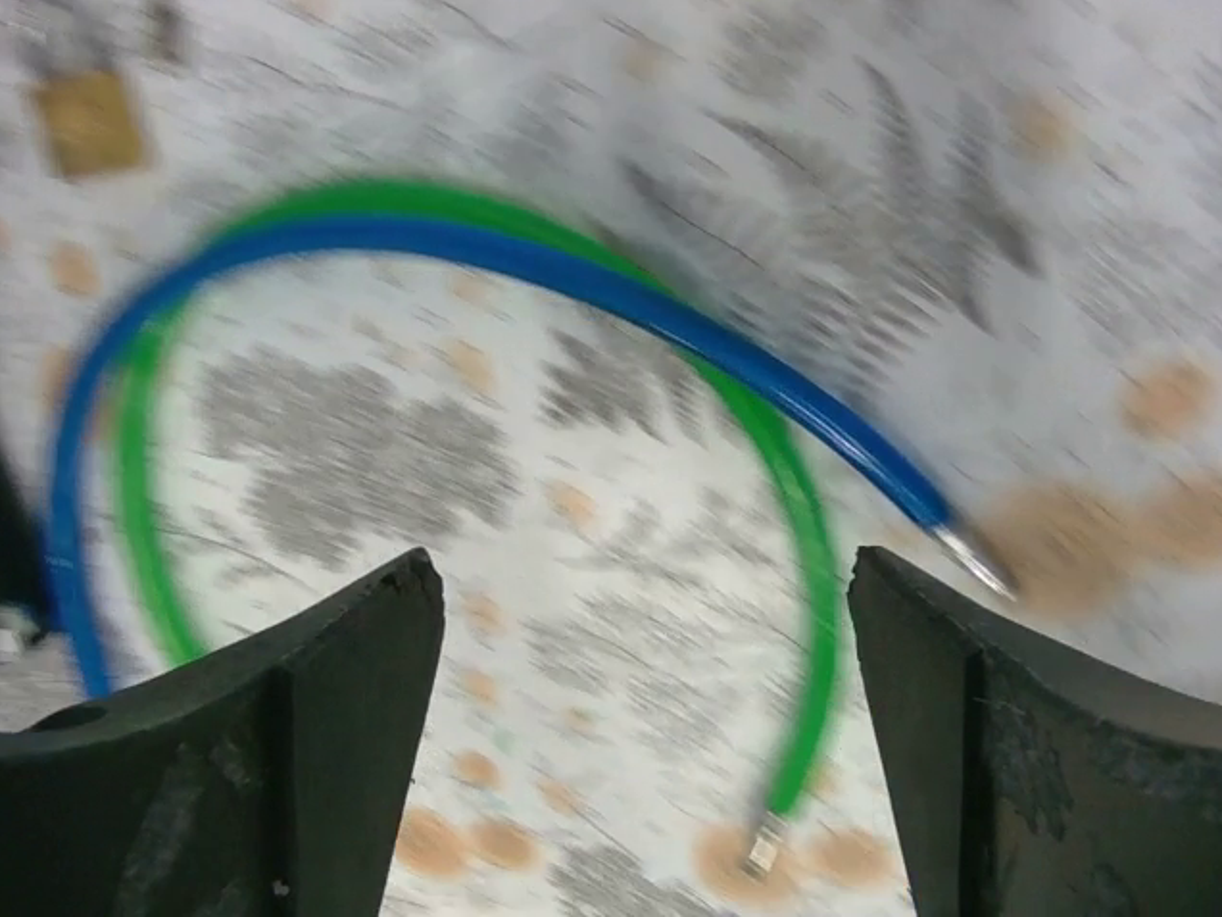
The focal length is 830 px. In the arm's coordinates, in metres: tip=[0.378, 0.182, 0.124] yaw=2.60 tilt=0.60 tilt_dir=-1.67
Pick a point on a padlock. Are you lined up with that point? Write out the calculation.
Padlock: at (83, 99)
Where the gripper would land if lowered vertically: (756, 402)
Gap right in the picture ~ -0.233 m
Gap up in the picture ~ 0.094 m
Picture right, in the arm's axes = (cos(yaw), sin(yaw)) = (cos(2.60), sin(2.60)) = (-0.857, 0.516)
Picture up, in the arm's axes = (-sin(yaw), cos(yaw)) = (-0.516, -0.857)
Move = gap right * picture right + gap up * picture up = -0.233 * (-0.857, 0.516) + 0.094 * (-0.516, -0.857) = (0.151, -0.201) m
Target = tip + move = (0.378, 0.182) + (0.151, -0.201) = (0.529, -0.019) m
Distance to move = sqrt(0.151**2 + (-0.201)**2) = 0.251 m
Lined up (within 0.02 m)? 0.251 >= 0.02, so no
